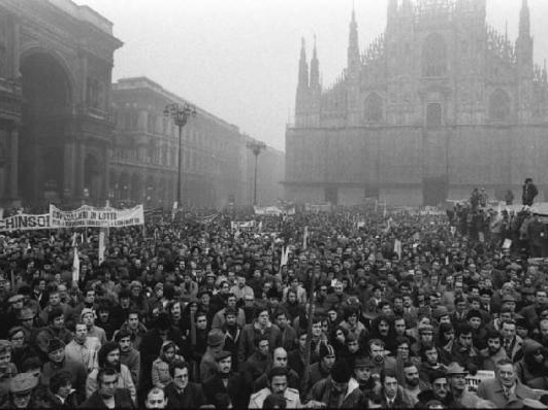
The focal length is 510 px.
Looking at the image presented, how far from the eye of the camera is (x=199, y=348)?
7184 mm

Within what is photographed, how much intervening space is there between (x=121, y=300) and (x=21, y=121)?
2631 cm

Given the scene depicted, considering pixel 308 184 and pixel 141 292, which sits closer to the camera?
pixel 141 292

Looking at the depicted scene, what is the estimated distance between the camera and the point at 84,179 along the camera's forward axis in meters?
35.9

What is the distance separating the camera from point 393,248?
16968 mm

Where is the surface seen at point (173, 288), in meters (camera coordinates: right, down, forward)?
(-1.83, 1.53, 9.34)

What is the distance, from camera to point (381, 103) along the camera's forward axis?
176ft

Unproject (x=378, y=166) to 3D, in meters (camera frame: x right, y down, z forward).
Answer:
(10.90, -4.05, 53.95)

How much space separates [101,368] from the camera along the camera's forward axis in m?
5.41

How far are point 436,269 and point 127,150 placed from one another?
45337 mm

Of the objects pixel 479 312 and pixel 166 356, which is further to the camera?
pixel 479 312

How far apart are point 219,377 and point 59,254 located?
952 cm

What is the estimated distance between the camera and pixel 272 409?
4360 mm

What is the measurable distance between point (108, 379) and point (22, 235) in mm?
14387

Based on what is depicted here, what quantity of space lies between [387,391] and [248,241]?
45.5 ft

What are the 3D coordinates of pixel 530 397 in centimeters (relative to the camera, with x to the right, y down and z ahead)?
(253, 189, 509)

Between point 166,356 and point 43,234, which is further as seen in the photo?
point 43,234

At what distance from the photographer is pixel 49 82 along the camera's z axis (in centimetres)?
3455

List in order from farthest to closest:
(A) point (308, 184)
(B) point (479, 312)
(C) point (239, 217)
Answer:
(A) point (308, 184) > (C) point (239, 217) > (B) point (479, 312)

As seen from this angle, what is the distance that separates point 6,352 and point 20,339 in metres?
0.95

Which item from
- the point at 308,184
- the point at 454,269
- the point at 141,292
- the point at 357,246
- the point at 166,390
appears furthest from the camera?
the point at 308,184

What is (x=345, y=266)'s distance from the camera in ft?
40.2

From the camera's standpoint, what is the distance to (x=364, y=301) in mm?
9472
